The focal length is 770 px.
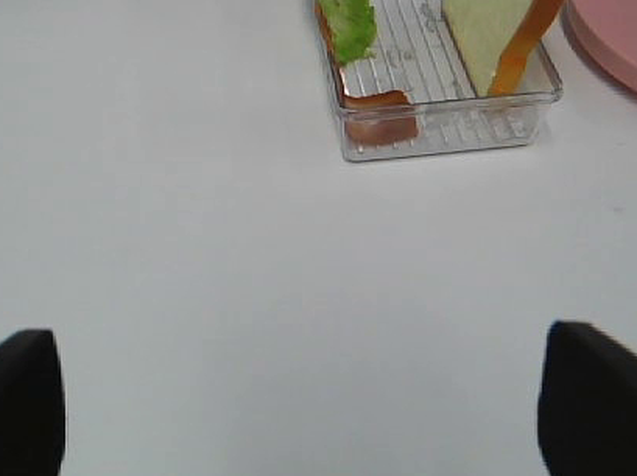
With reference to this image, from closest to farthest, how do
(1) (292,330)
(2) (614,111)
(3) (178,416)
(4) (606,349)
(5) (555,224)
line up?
1. (4) (606,349)
2. (3) (178,416)
3. (1) (292,330)
4. (5) (555,224)
5. (2) (614,111)

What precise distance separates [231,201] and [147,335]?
9.6 cm

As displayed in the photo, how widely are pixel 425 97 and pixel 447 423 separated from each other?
22.5cm

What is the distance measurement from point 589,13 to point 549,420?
0.49 meters

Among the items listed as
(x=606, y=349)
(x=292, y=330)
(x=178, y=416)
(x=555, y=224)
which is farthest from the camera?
(x=555, y=224)

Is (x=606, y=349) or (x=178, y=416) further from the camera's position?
(x=178, y=416)

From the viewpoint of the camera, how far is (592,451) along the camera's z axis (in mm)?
107

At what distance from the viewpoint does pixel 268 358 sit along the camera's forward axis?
39.4 cm

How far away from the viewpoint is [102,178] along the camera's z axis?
461 mm

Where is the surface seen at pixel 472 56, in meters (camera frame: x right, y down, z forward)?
(0.103, -0.121, 0.507)

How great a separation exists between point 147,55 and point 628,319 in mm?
348

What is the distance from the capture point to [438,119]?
448mm

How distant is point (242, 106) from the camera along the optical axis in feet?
1.64

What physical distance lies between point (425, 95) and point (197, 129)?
15.4cm

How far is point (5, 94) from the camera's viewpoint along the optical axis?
50.1 cm

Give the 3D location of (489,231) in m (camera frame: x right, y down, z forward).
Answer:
(0.098, -0.004, 0.445)

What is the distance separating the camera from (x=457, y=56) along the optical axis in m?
0.53

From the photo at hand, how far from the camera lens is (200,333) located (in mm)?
401

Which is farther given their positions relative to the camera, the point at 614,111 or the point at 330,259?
the point at 614,111

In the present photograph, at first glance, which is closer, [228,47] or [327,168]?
[327,168]

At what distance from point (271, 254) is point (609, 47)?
0.26 meters

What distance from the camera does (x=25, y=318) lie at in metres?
0.40

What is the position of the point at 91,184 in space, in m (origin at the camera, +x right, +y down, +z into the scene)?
(-0.137, -0.032, 0.458)
